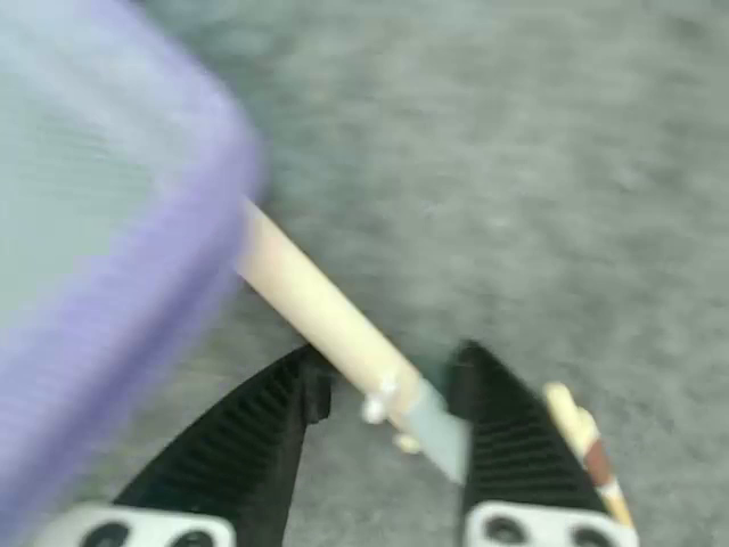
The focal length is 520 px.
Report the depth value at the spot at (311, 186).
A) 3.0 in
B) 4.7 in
B)
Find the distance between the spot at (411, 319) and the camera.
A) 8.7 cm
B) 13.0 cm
B)
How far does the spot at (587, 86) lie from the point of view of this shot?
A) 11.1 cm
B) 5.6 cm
A)
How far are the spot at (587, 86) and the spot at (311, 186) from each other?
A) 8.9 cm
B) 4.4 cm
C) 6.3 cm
C)
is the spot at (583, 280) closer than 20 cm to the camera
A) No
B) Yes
B)
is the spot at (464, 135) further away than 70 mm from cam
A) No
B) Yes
B)
